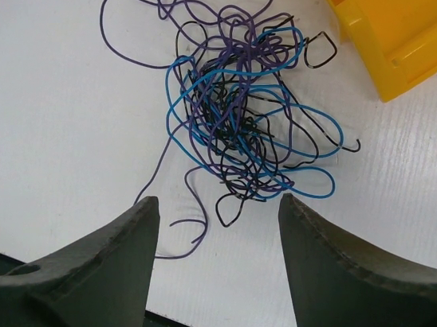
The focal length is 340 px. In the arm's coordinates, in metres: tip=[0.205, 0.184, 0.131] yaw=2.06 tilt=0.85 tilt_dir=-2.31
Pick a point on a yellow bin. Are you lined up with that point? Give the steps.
Yellow bin: pixel (433, 13)
Going straight down, the gripper lands at: (269, 167)
Error right in the picture ≈ 0.103 m
Error up in the picture ≈ 0.102 m
Picture right, in the arm's axes = (cos(yaw), sin(yaw)) = (cos(2.06), sin(2.06)) = (-0.470, 0.883)
Picture up, in the arm's axes = (-sin(yaw), cos(yaw)) = (-0.883, -0.470)
Move = error right × picture right + error up × picture up = 0.103 × (-0.470, 0.883) + 0.102 × (-0.883, -0.470) = (-0.138, 0.043) m
New position = tip + move = (0.205, 0.184) + (-0.138, 0.043) = (0.067, 0.227) m
Distance to move = √((-0.138)² + 0.043²) = 0.145 m
Lined up (within 0.02 m)? 0.145 ≥ 0.02, so no
